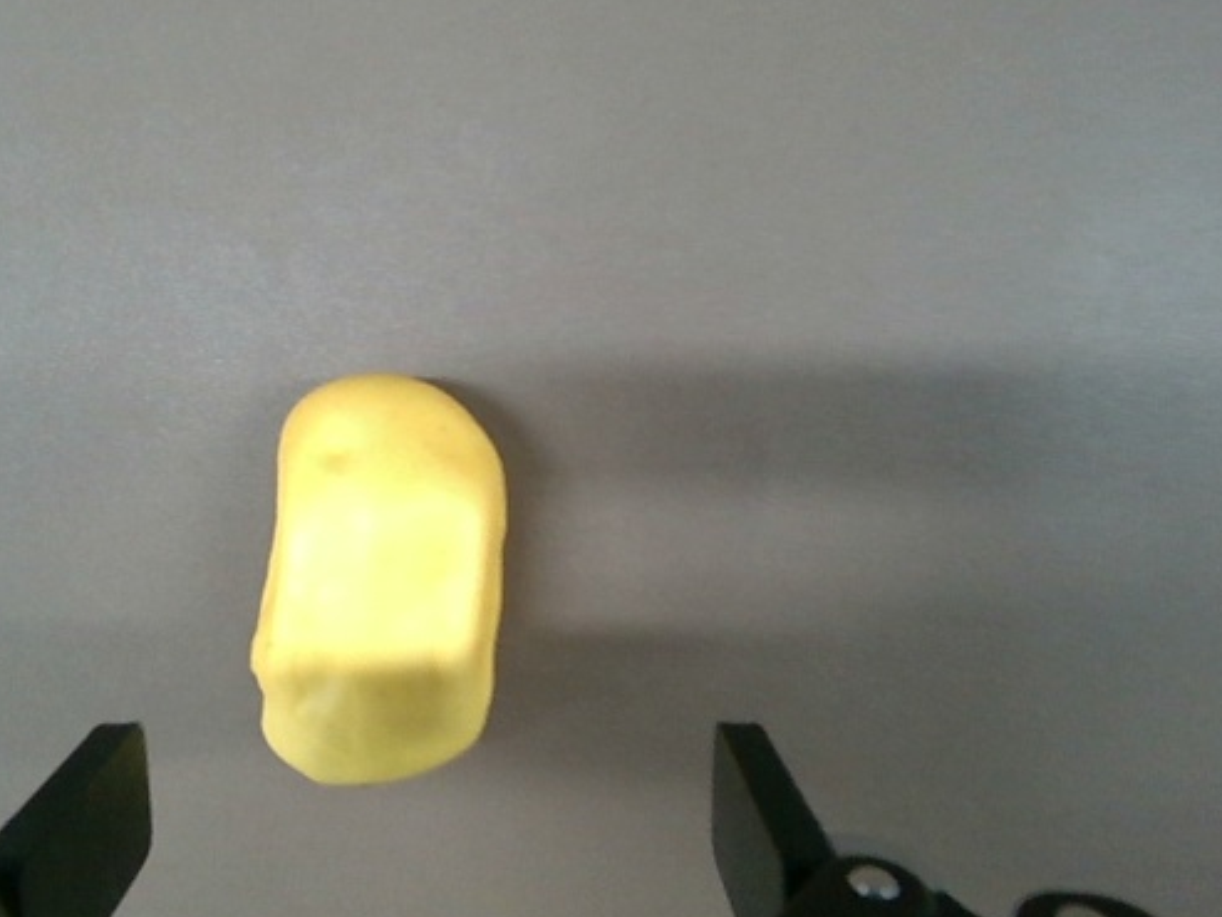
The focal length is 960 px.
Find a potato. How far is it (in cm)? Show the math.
Position in the image: (380, 576)
Edges: (361, 783), (401, 378)
Apparent size = sqrt((401 - 361)^2 + (783 - 378)^2) = 407 px
Actual size: about 8.2 cm
Distance = focal length * actual size / apparent size = 960 * 8.2 / 407 = 19.3 cm
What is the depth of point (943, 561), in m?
0.228
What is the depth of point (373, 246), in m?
0.234
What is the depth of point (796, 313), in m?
0.227
